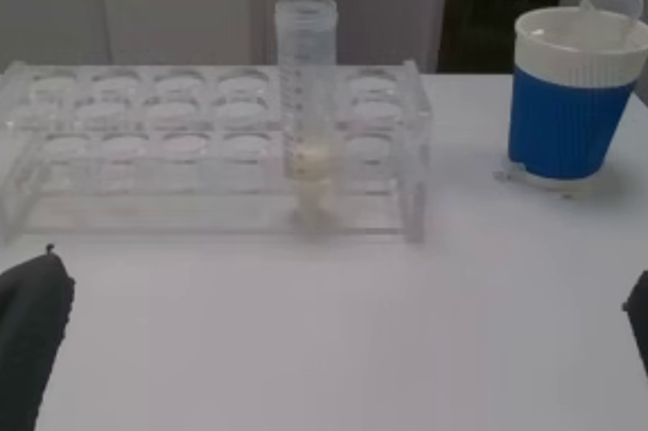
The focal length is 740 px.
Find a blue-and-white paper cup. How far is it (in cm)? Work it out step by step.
Location: (581, 48)
Edges: (577, 182), (587, 9)
Apparent size = sqrt((587 - 577)**2 + (182 - 9)**2) = 173 px
True size ~ 10.3 cm
Depth = focal length * true size / apparent size = 740 * 10.3 / 173 = 44.1 cm
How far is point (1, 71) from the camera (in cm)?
139.9
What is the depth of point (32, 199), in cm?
43.0
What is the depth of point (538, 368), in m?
0.33
